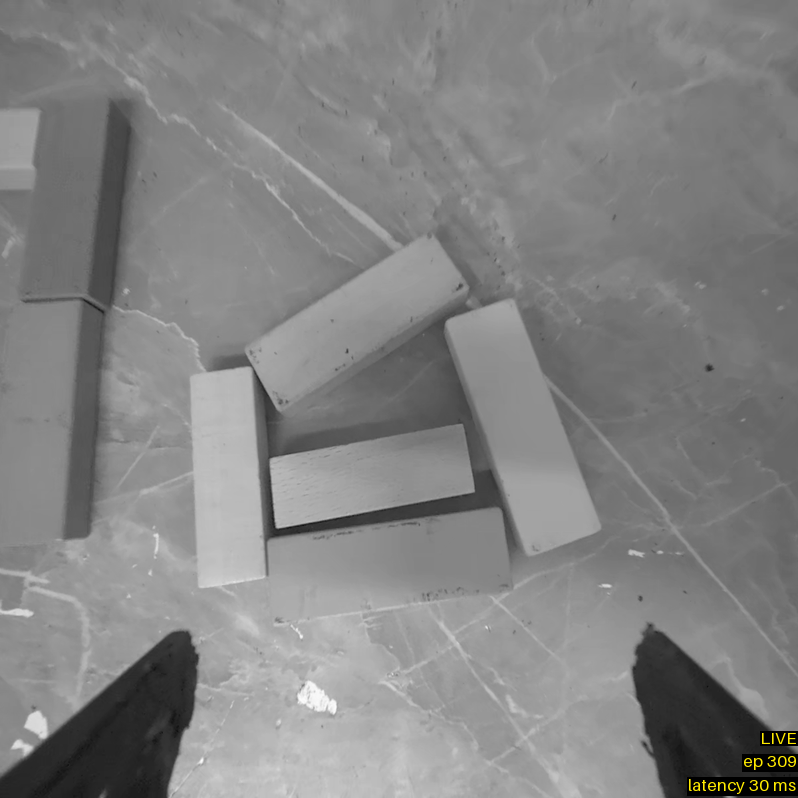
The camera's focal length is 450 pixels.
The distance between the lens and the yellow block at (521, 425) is 18 centimeters.
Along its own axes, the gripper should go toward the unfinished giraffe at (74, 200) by 15 centimeters to the left and 7 centimeters up.
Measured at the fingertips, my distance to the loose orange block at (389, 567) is 7 centimeters.
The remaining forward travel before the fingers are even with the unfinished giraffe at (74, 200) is 15 centimeters.
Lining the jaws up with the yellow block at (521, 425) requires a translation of 4 centimeters to the right and 0 centimeters up.
